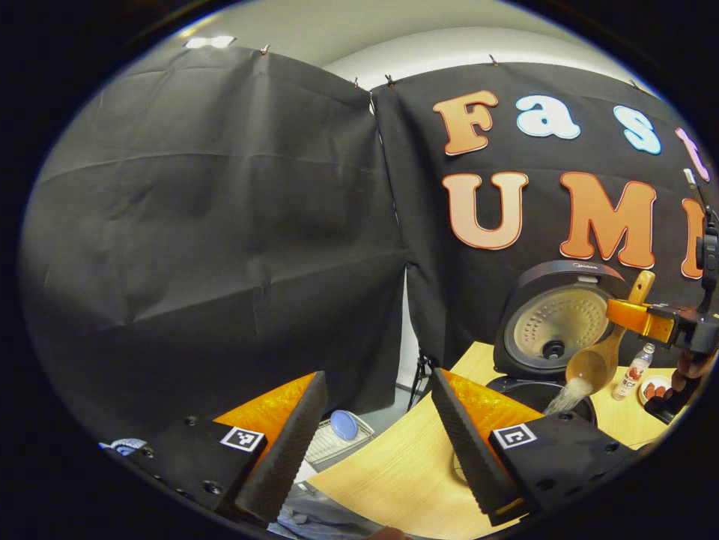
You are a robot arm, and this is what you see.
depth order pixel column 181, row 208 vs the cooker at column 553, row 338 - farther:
Pixel column 181, row 208
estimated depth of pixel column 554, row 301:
270 mm
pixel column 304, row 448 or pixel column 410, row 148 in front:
Pixel column 304, row 448
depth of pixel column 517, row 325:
326 mm
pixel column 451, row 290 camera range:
1043 mm
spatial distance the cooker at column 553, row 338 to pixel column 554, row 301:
100 mm
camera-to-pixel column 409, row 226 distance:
1082 mm
